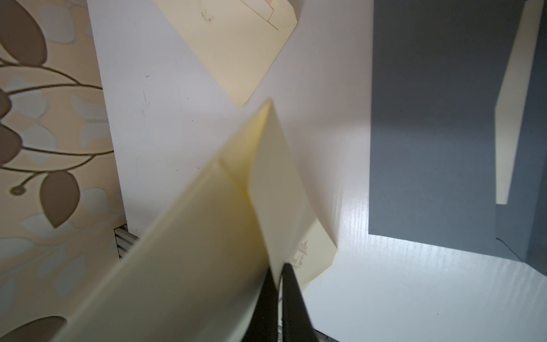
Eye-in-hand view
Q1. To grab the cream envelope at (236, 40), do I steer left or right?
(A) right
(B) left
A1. (B)

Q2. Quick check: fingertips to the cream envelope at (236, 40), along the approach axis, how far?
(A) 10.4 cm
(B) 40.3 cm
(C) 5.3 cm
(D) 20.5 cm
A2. (D)

